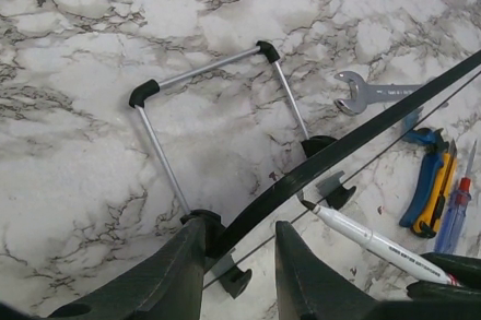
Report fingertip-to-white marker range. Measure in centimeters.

8.2 cm.

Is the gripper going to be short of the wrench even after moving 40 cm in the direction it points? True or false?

False.

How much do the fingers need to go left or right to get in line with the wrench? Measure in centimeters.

12.6 cm right.

